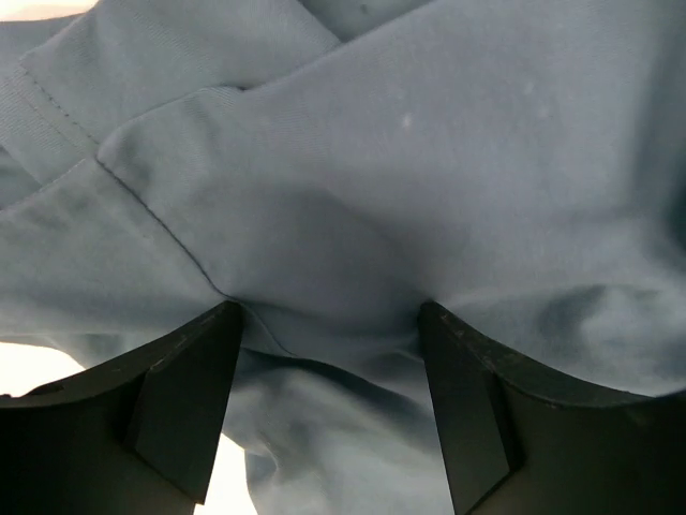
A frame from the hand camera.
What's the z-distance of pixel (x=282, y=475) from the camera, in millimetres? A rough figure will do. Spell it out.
One hundred sixty-nine millimetres
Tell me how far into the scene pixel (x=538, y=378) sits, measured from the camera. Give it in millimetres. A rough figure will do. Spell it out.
Seventy-eight millimetres
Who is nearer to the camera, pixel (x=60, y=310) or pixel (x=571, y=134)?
Pixel (x=571, y=134)
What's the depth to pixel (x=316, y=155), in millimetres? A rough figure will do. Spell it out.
One hundred twenty-four millimetres
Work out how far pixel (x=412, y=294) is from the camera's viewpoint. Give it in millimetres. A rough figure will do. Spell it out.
One hundred forty-three millimetres
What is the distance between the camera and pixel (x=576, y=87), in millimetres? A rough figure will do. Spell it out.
One hundred nineteen millimetres
